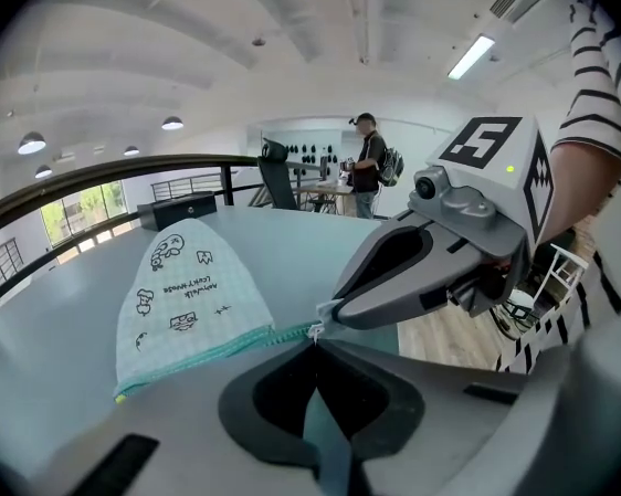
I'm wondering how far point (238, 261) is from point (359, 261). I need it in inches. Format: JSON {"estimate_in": 5.6}
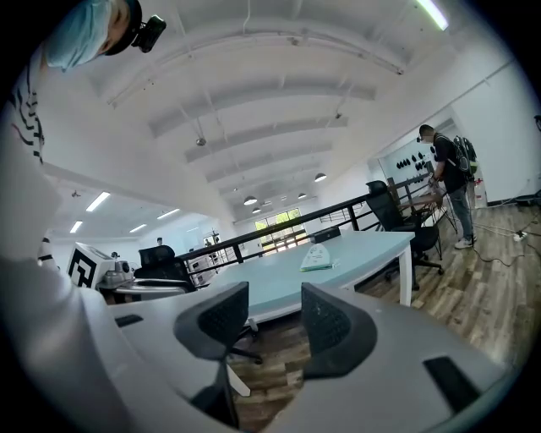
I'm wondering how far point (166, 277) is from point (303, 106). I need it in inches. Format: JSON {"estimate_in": 175.4}
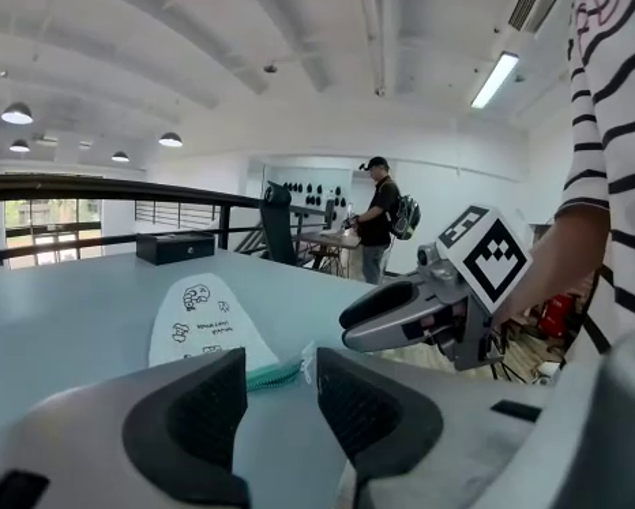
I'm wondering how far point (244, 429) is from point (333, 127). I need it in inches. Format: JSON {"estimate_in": 183.4}
